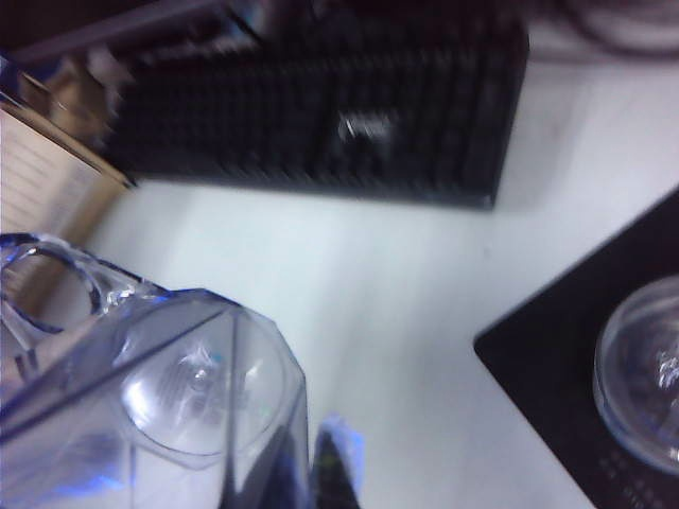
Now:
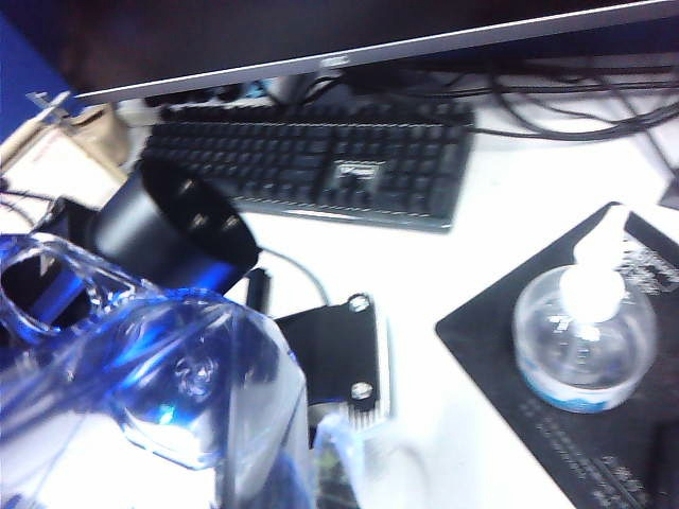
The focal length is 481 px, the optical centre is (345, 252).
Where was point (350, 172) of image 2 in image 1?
[356, 131]
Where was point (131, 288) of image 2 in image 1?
moved
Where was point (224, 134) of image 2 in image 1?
[201, 88]
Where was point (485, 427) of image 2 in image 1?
[550, 491]
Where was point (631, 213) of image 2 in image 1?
out of view
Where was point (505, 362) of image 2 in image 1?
[577, 396]
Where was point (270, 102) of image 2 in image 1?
[254, 41]
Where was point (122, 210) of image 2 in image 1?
moved
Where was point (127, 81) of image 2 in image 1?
[64, 34]
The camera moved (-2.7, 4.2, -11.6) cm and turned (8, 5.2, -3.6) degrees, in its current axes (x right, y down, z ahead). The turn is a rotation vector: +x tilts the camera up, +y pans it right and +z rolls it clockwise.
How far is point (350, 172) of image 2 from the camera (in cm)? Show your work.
Same point in image 1: (356, 131)
Lens distortion: small
Corrected for the turn = (356, 131) rotated by (-8, -5.2, 3.6) degrees = (318, 200)
Shift in x = 318 - 350 = -32 px
Pixels from centre = 318 - 345 = -27 px
Depth = (focal length * move right - pixels from centre * move ahead) / shift = (481 * (-2.7) - (-27) * (-11.6)) / (-32) = (-1298.7 - 313.2) / (-32) = -1611.9 / (-32) = 50.4 cm
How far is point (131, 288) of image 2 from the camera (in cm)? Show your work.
Same point in image 1: it moved, so can't triangulate
Depth ~ 18.0 cm
